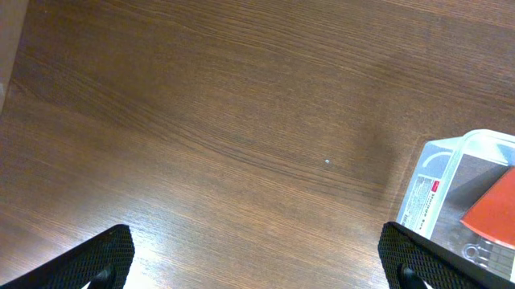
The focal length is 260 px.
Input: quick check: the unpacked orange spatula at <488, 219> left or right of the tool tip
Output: right
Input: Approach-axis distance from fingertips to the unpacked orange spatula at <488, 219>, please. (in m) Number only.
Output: 0.170
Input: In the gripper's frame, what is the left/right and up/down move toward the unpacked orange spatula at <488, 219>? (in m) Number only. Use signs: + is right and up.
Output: 0.277, -0.145
